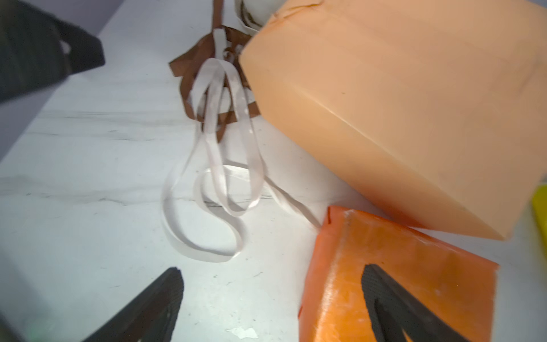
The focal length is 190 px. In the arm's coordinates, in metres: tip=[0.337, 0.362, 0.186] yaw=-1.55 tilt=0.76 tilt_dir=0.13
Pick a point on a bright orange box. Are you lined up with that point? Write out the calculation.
Bright orange box: at (385, 251)
Going straight down, the gripper lands at: (284, 247)
Gap right in the image ≈ 0.093 m
Gap up in the image ≈ 0.004 m
Image right, in the arm's axes = (cos(yaw), sin(yaw)) = (cos(-1.55), sin(-1.55)) = (0.021, -1.000)
Image up, in the arm's axes = (-sin(yaw), cos(yaw)) = (1.000, 0.021)
Move = gap right × image right + gap up × image up = 0.093 × (0.021, -1.000) + 0.004 × (1.000, 0.021) = (0.006, -0.093) m
New position = tip + move = (0.337, 0.362) + (0.006, -0.093) = (0.343, 0.269) m
Distance to move = √(0.006² + (-0.093)²) = 0.093 m
Lined up (within 0.02 m)? 0.093 ≥ 0.02, so no
